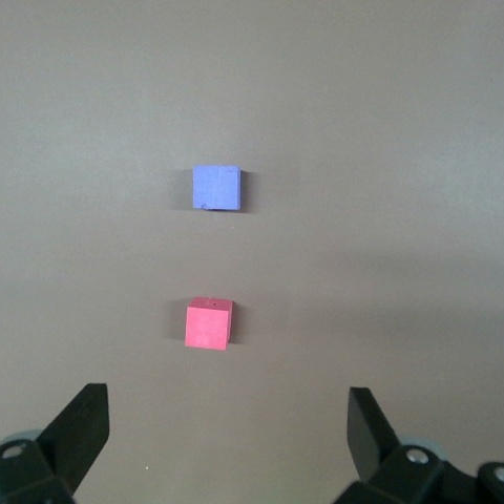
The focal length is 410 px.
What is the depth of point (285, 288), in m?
0.632
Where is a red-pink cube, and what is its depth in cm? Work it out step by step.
Location: (207, 322)
Opposite edges: (206, 348), (211, 298)
Apparent size = √((211 - 206)² + (348 - 298)²) = 50 px
True size ≈ 7.3 cm
Depth = focal length × true size / apparent size = 410 × 7.3 / 50 = 59.9 cm
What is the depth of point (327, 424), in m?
0.659
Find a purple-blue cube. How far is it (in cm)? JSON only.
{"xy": [218, 187], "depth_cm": 55.8}
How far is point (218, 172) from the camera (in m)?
0.555
